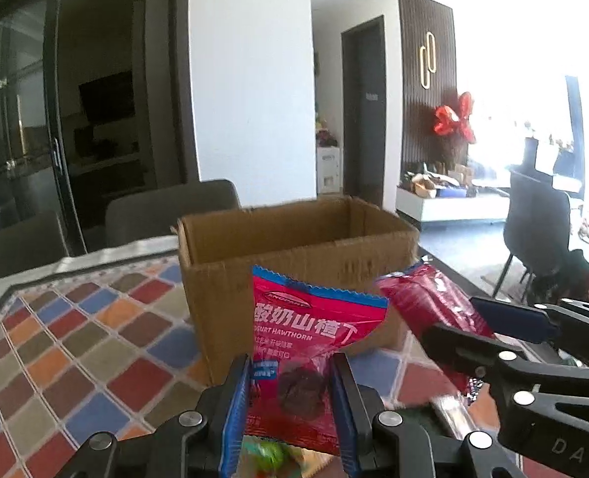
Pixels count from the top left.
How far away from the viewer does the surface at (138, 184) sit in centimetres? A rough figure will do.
300 cm
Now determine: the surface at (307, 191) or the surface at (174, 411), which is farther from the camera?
The surface at (307, 191)
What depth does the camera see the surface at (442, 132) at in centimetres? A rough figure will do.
243 cm
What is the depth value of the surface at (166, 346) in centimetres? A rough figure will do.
36 cm
